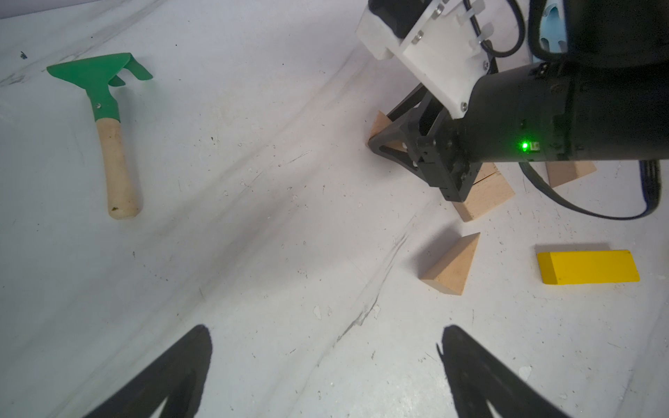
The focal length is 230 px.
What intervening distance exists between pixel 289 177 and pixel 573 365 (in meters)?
0.323

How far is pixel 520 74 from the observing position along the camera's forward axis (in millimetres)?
149

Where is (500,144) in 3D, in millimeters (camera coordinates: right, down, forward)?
(116, -39, 159)

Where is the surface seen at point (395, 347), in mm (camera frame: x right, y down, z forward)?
(61, 121, 215)

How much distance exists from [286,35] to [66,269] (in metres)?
0.327

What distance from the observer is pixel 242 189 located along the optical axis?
0.242 m

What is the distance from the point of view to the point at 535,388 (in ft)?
0.703

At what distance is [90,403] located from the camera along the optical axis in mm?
188

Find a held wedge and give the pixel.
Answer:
[380, 124]

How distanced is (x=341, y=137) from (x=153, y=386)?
0.242 meters

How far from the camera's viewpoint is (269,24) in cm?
30.2

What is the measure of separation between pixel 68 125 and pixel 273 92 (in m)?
0.215

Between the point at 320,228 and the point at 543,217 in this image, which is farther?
the point at 543,217

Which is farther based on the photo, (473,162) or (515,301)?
(515,301)

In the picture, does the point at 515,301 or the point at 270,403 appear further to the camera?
the point at 515,301

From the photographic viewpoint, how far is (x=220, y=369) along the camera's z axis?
7.88 inches

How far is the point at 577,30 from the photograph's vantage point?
0.369 ft

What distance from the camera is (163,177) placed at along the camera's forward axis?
0.786 ft
